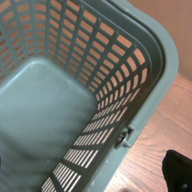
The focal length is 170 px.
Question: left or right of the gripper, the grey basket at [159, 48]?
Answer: For the grey basket at [159, 48], it's right.

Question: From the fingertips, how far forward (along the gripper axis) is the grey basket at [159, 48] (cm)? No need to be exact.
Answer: Estimated 15 centimetres.

